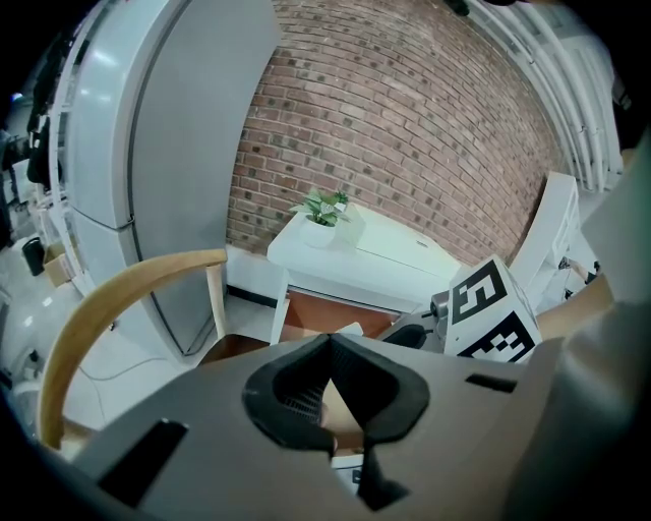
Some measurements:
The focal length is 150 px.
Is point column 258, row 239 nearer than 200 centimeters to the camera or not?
yes

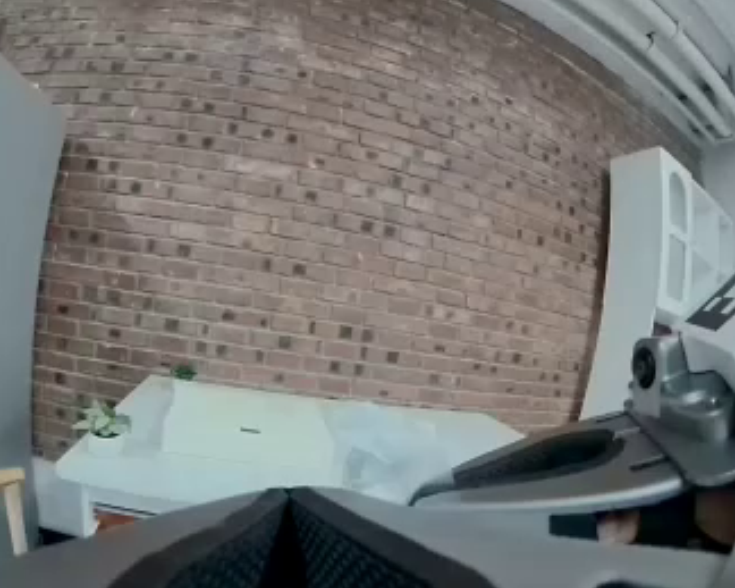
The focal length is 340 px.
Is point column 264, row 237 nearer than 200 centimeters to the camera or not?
yes

